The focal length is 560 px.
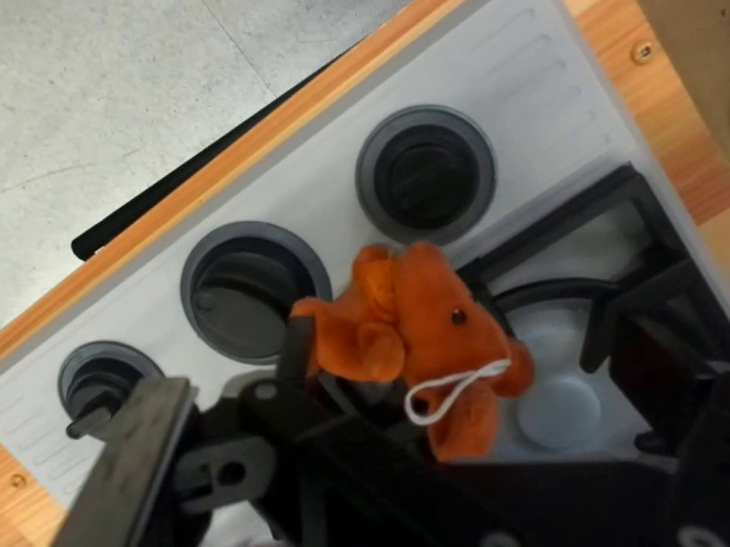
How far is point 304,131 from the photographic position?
20.9 cm

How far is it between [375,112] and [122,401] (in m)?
0.153

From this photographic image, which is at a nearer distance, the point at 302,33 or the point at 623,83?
the point at 623,83

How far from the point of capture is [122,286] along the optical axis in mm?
228

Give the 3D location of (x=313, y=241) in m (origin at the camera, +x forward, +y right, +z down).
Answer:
(0.212, -0.019, -0.012)

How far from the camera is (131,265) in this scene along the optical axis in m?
0.232

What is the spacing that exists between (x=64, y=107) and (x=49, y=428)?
68.1cm

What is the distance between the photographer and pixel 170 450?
93mm

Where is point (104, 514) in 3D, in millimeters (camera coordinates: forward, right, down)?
(78, -36, 33)

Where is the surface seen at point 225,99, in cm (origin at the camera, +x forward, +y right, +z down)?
(76.2, -18.9, -23.6)

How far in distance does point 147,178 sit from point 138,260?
63.3 centimetres

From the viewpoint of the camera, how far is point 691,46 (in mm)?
266

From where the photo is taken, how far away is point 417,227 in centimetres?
20.1

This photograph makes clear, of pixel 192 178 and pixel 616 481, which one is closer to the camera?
pixel 616 481

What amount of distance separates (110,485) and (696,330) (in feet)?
0.625

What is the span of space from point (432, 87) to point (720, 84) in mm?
174

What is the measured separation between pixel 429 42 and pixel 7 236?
2.903ft

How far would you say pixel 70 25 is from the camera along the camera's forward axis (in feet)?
2.483

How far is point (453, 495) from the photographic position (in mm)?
77

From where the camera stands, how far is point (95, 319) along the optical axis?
0.234 m

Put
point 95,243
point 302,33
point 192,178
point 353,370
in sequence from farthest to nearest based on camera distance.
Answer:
point 302,33
point 95,243
point 192,178
point 353,370

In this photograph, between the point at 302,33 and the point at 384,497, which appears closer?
the point at 384,497

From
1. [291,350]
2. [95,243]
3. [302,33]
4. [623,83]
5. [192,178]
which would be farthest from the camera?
[302,33]
